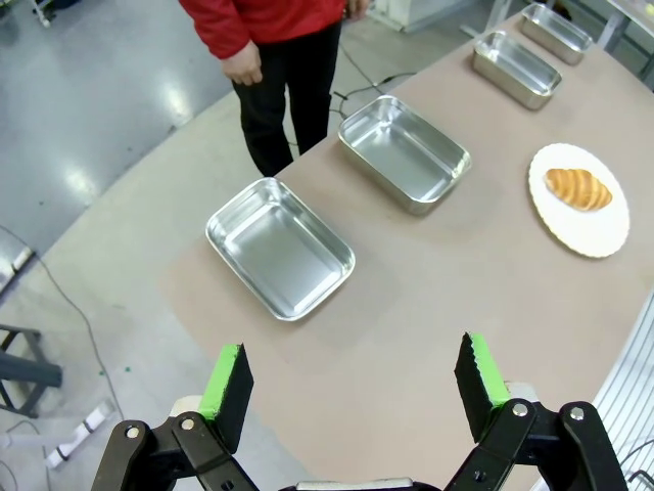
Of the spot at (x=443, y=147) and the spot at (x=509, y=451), the spot at (x=443, y=147) is lower.
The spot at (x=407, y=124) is 1.0 inches above the table.
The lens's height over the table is 19.1 inches.
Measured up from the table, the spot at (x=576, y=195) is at 1.2 inches.
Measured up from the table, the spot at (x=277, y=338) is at 0.0 inches.
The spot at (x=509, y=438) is 15.6 inches above the table.
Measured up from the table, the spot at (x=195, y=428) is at 15.2 inches.
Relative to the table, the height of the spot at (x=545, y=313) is 0.0 inches.
